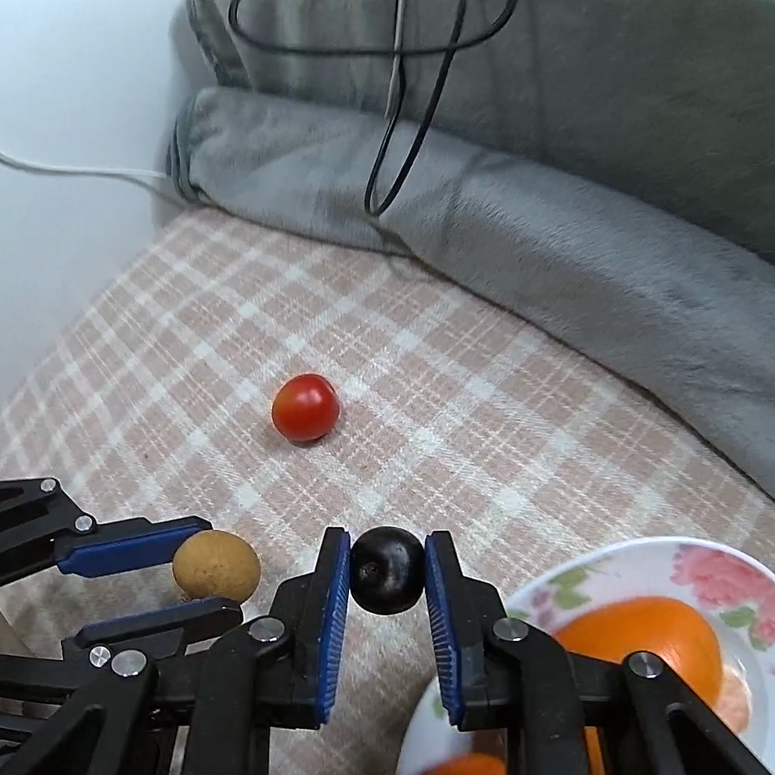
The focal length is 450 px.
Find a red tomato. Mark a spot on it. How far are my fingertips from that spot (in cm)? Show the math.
Where the fingertips would meet: pixel (385, 553), depth ~ 12.9 cm
Red tomato: pixel (306, 408), depth ~ 20.6 cm
Ahead = object depth - fingertip depth = 20.6 - 12.9 = 7.7 cm
Right of the fingertips ~ -3.5 cm
Down from the fingertips ~ -4.6 cm
Distance = sqrt(ahead**2 + right**2 + down**2) = sqrt(7.7**2 + (-3.5)**2 + (-4.6)**2) = 9.6 cm
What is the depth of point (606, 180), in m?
0.18
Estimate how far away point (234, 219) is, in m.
0.33
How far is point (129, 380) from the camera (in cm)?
26.9
